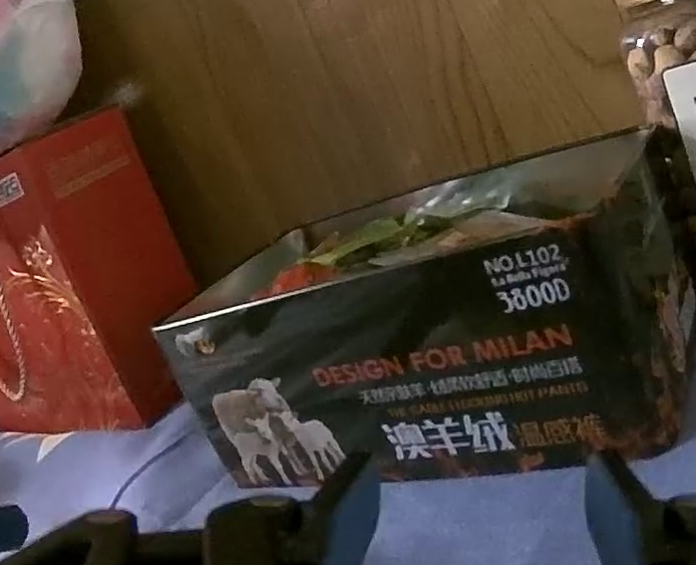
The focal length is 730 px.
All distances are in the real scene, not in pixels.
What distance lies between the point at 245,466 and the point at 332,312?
104 mm

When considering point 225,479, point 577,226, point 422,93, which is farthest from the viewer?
point 422,93

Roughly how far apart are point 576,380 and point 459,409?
45mm

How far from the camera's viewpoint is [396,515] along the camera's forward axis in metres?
0.26

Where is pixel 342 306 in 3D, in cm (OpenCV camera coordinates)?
(-0.2, 0.8, 25.7)

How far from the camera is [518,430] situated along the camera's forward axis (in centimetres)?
24.3

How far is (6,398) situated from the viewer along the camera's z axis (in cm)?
54.4

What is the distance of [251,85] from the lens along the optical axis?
482 millimetres

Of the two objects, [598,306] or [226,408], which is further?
[226,408]

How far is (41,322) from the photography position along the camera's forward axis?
477 mm

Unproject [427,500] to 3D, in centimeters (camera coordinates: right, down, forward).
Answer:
(2.7, 7.9, 26.1)

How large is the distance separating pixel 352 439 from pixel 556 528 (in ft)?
0.31

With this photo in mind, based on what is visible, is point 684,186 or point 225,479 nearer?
point 684,186

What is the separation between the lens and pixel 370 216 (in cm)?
38.5

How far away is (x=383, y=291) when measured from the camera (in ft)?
0.81

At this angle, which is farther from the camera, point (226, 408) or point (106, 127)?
point (106, 127)

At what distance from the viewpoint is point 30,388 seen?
51.7 centimetres

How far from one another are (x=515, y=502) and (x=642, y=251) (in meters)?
0.09

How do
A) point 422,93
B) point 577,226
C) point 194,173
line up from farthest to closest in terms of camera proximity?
1. point 194,173
2. point 422,93
3. point 577,226

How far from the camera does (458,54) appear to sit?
0.42 metres

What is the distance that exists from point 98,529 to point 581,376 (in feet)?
0.57

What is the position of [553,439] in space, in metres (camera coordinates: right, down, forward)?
(0.068, 0.053, 0.238)

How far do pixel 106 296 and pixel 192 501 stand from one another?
17.9cm
